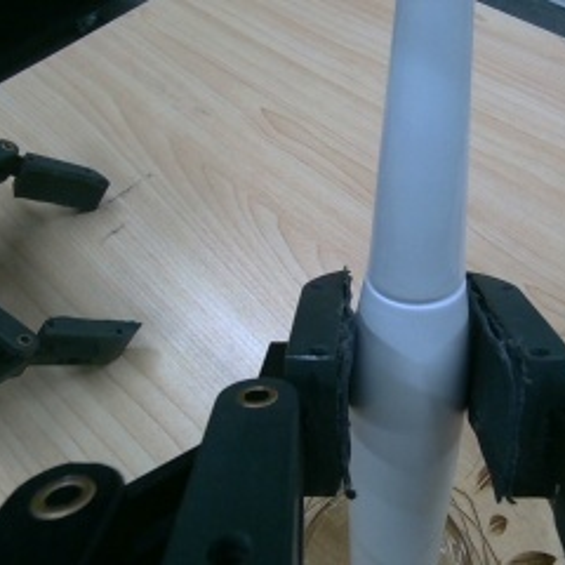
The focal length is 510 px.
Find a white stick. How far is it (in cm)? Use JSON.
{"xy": [408, 394], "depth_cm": 8.9}
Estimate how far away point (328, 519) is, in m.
0.196
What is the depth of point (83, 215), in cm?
28.3
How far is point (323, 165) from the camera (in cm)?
29.5
